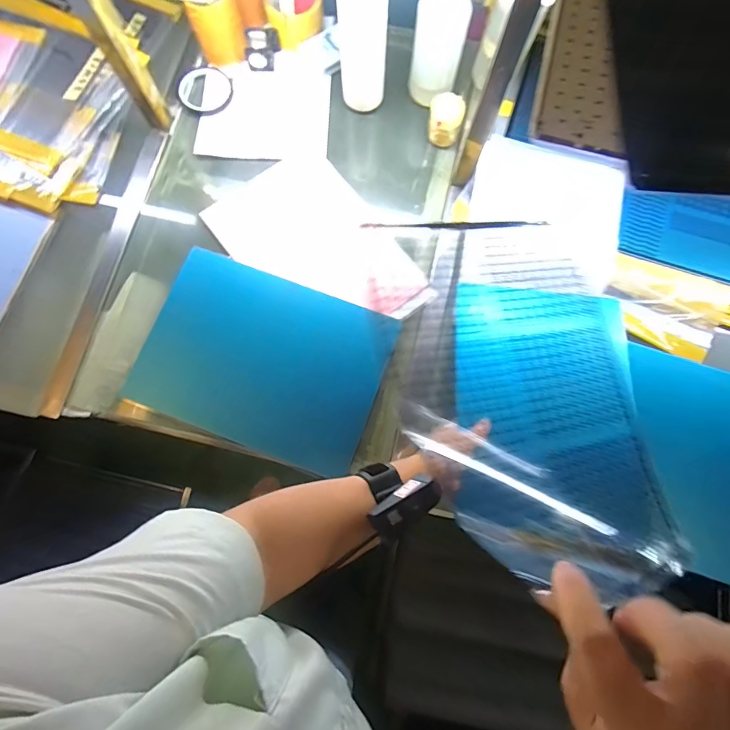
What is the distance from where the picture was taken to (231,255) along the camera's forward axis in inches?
24.67

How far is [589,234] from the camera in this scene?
2.023 feet

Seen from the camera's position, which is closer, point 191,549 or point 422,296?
point 191,549

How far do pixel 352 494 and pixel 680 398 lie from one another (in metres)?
0.54

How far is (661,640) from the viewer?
166 mm

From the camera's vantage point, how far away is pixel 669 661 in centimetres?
16.2

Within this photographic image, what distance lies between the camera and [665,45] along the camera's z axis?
394mm

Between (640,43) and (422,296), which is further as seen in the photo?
(422,296)

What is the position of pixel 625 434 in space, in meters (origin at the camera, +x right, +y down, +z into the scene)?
(0.249, 0.066, 0.382)

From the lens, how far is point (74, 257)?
2.051 ft

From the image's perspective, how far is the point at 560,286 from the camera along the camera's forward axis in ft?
2.06

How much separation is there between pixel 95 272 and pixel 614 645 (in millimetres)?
736

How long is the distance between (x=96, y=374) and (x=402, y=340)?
45.1 cm

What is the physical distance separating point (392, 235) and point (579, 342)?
345mm

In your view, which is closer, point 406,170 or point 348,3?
point 348,3

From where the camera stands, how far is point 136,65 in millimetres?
570

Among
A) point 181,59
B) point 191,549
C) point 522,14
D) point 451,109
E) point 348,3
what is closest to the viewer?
point 191,549

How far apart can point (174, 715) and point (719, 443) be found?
2.339 feet

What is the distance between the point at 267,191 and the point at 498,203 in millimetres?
367

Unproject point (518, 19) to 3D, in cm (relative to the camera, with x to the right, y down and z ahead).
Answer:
(15.3, -34.5, 39.8)

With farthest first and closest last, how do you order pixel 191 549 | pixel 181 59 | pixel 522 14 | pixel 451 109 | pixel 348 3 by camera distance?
pixel 181 59 → pixel 451 109 → pixel 348 3 → pixel 522 14 → pixel 191 549

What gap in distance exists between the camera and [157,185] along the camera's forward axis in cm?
64.3

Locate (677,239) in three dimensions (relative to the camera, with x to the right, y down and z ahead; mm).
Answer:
(482, -194, 616)
